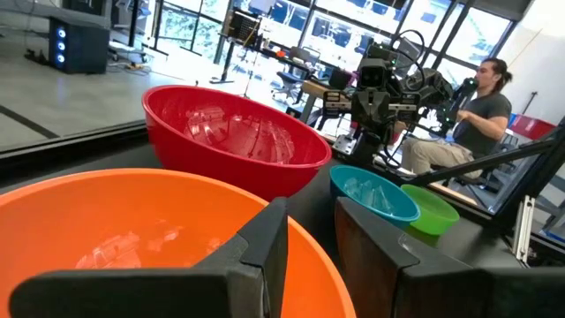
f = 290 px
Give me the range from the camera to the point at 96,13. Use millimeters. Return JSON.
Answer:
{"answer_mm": 3461}
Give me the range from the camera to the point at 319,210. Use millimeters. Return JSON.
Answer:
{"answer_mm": 487}
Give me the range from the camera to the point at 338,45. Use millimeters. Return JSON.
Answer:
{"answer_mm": 3846}
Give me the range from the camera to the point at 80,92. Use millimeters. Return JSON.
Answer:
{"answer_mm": 2860}
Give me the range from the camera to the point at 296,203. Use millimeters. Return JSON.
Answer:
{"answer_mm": 481}
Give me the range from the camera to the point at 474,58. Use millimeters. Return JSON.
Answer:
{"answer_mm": 3773}
